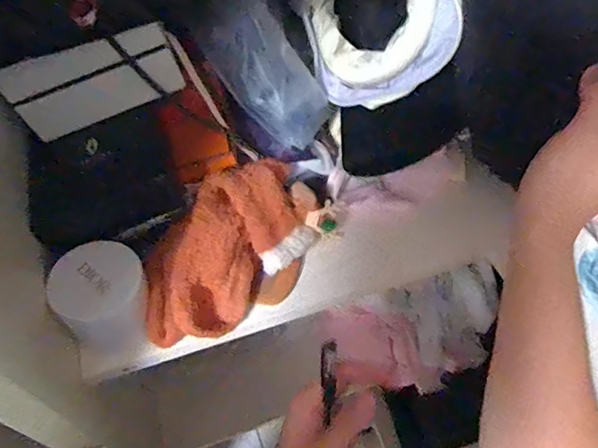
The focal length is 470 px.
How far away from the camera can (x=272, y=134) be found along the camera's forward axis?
491 millimetres

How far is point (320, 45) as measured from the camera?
51.9 centimetres

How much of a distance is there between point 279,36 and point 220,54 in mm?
65

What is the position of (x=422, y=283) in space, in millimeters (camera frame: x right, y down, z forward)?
(205, 98, 776)

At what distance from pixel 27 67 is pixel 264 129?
21.5 centimetres

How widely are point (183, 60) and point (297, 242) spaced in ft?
0.655

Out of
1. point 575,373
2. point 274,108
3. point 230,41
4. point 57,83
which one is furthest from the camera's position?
point 274,108

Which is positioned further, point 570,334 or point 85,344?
point 85,344

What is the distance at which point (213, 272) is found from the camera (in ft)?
1.343

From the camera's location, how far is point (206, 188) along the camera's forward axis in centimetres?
42.0

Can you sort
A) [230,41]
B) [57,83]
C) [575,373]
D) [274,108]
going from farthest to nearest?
[274,108], [230,41], [57,83], [575,373]

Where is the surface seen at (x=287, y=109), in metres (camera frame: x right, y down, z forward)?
(-0.012, -0.120, 0.491)

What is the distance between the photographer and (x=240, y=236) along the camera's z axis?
1.398ft

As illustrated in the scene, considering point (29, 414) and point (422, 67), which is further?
point (422, 67)

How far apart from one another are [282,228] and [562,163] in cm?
24.4

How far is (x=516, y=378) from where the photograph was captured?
0.351 metres

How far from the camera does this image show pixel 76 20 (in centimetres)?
33.9

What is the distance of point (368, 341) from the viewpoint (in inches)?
30.97

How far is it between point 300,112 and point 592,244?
33.0 centimetres

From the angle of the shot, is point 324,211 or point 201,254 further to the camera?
point 324,211

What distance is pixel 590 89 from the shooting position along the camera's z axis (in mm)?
308

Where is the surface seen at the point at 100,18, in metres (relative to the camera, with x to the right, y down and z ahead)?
(-0.148, -0.153, 0.350)

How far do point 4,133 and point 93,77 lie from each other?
91 millimetres
